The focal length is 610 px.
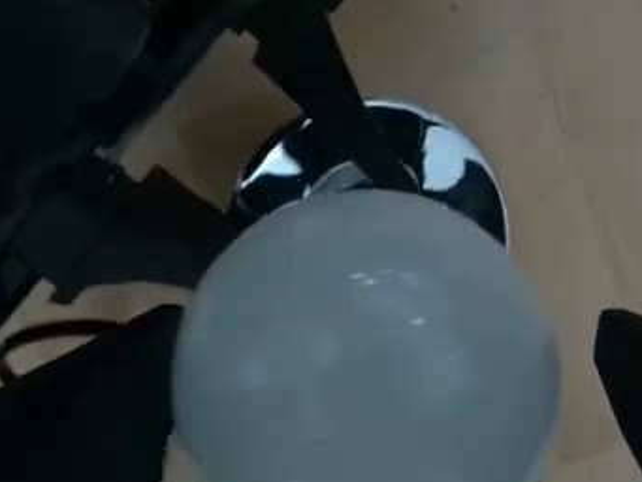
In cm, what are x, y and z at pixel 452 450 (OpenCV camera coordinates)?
(1.9, 3.0, 8.8)

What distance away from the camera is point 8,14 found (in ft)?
0.266

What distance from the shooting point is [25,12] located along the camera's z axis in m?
0.082

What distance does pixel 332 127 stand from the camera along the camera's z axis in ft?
0.514

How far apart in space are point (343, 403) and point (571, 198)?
0.528 feet

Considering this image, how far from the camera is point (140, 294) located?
23.3cm

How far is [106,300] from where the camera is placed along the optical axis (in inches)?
9.21

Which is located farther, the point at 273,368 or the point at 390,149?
the point at 390,149

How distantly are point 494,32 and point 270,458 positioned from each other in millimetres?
175

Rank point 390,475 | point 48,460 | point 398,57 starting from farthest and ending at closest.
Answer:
point 398,57 → point 390,475 → point 48,460

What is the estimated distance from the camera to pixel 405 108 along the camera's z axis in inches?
8.32

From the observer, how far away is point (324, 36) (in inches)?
5.64

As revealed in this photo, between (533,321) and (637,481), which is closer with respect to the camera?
(533,321)

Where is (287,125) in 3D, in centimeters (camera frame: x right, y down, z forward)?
(-1.2, -4.0, 21.2)

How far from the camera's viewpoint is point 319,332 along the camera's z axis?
88mm

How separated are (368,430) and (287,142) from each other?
0.434ft

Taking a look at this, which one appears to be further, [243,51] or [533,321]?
[243,51]

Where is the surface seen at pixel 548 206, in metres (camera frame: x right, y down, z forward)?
(0.082, -0.013, 0.218)

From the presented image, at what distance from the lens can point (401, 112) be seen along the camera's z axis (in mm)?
211

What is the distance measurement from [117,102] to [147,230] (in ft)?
0.106

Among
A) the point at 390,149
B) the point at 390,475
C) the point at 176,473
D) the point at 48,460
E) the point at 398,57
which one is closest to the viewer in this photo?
the point at 48,460
